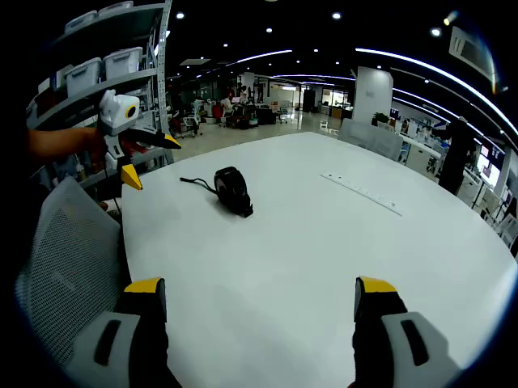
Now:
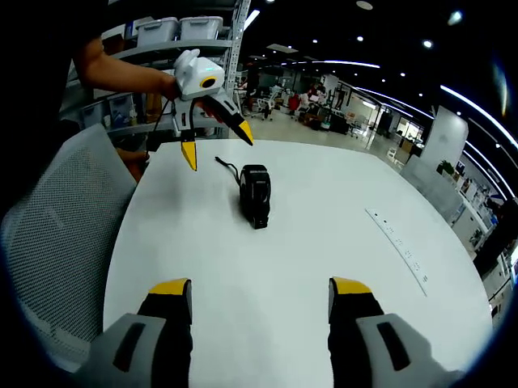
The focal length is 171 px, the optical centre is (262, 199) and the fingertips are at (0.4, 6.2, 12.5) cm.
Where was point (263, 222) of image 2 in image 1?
[249, 209]
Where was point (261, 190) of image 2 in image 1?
[239, 184]
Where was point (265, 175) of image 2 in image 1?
[237, 173]
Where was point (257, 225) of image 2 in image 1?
[246, 213]
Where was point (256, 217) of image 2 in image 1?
[242, 209]
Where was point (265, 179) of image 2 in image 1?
[238, 175]
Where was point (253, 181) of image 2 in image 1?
[231, 180]
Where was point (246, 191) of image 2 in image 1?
[227, 191]
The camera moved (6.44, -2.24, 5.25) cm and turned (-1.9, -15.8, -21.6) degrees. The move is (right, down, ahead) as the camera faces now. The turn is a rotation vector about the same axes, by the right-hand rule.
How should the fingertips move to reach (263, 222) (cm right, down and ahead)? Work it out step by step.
Match in image 1: (249, 209)
Lens distortion: small
Without the rotation = (249, 209) rotated by (1.9, 15.8, 21.6) degrees = (294, 207)
Parallax in x = 294 - 263 = 31 px
Pixels from centre = 294 - 262 = 32 px
Depth = (focal length * move right - pixels from centre * move ahead) / parallax = (171 * 6.44 - 32 * 5.25) / 31 = (1101.24 - 168) / 31 = 933.24 / 31 = 30.1 cm
Right of the camera = (x - centre x) * depth / focal length = (263 - 262) * 30.1 / 171 = 0.2 cm
Down from the camera = (y - centre y) * depth / focal length = (222 - 199) * 30.1 / 171 = 4.0 cm
Offset = (right, down, depth) - fingertips = (0.2, 4.0, 30.1) - (0.4, 6.2, 12.5) = (-0.2, -2.2, 17.6) cm
Between the fingers? no
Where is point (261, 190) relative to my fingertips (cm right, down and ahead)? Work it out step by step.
Match in image 1: (239, 184)
Lens distortion: small
Without the rotation = (239, 184) rotated by (1.9, 15.8, 21.6) degrees = (294, 180)
Parallax in x = 294 - 261 = 33 px
Pixels from centre = 294 - 262 = 32 px
Depth = (focal length * move right - pixels from centre * move ahead) / parallax = (171 * 6.44 - 32 * 5.25) / 33 = (1101.24 - 168) / 33 = 933.24 / 33 = 28.3 cm
Right of the camera = (x - centre x) * depth / focal length = (261 - 262) * 28.3 / 171 = -0.2 cm
Down from the camera = (y - centre y) * depth / focal length = (190 - 199) * 28.3 / 171 = -1.5 cm
Offset = (right, down, depth) - fingertips = (-0.2, -1.5, 28.3) - (0.4, 6.2, 12.5) = (-0.6, -7.7, 15.8) cm
Between the fingers? no
